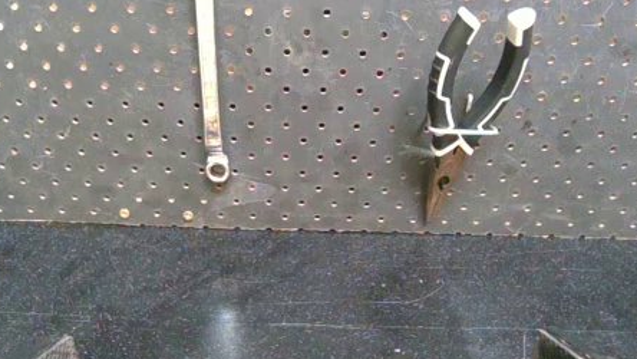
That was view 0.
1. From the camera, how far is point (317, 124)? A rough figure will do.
13 inches
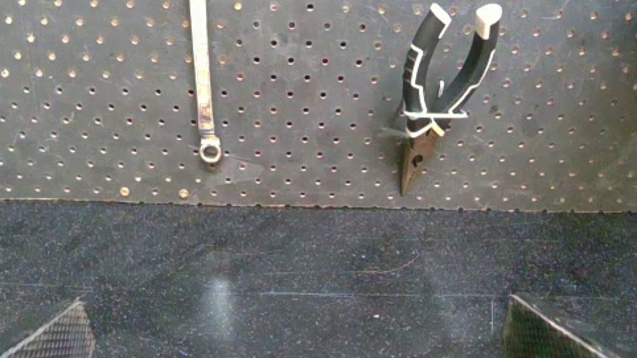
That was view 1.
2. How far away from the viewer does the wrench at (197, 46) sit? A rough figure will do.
12 inches
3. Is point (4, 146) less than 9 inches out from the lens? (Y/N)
N
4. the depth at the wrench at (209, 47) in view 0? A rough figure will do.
12 inches
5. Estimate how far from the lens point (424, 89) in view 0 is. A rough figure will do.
13 inches
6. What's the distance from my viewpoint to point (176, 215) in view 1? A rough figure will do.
14 inches
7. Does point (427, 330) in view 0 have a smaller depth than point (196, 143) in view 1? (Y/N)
Y
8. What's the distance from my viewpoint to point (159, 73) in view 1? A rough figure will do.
13 inches
